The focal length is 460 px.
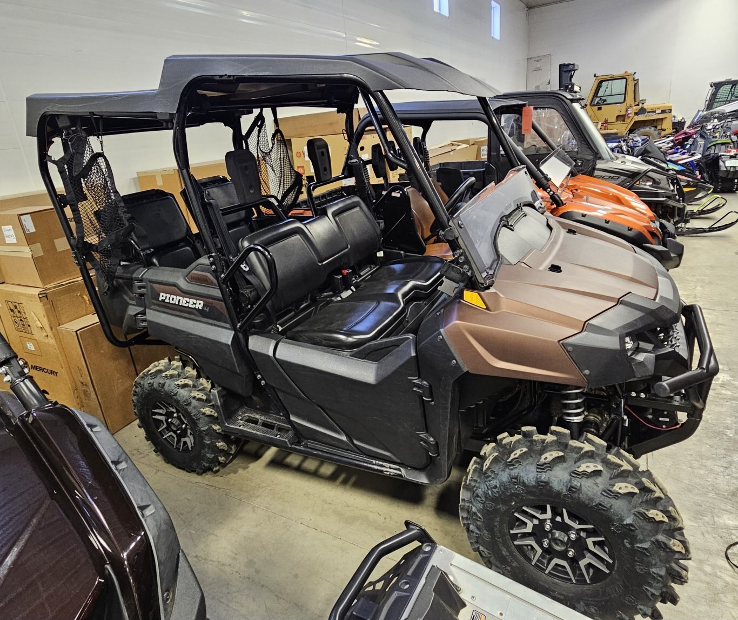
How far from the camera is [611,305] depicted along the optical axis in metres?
1.50

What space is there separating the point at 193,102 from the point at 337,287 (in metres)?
1.13

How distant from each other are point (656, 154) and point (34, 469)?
8.23 metres

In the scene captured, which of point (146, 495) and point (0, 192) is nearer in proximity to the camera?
point (146, 495)

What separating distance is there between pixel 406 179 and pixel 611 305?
9.18 feet

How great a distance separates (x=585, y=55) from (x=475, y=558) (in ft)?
59.5

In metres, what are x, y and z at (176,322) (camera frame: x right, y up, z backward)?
(-0.95, -0.06, -2.27)

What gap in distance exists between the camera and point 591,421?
5.91 ft

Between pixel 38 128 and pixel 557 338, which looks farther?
pixel 38 128

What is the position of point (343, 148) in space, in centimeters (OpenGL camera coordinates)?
(-31, 195, -557)

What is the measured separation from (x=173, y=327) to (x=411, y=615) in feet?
5.44

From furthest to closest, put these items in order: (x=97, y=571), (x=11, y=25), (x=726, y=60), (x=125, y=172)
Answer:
(x=726, y=60)
(x=125, y=172)
(x=11, y=25)
(x=97, y=571)

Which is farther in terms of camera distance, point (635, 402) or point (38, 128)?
point (38, 128)

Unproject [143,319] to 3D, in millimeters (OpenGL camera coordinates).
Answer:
(-1204, -52, -2467)

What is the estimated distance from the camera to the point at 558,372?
1.46 meters

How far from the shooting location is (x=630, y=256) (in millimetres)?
1871

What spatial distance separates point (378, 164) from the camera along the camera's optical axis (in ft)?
10.9

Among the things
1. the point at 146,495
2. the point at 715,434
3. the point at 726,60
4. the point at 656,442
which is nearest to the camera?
the point at 146,495

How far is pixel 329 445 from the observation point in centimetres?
217

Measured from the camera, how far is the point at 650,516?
144cm

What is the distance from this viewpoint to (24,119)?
3533mm

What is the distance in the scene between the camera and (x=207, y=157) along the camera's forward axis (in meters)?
5.08

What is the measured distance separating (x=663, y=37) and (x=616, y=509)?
17.7 metres
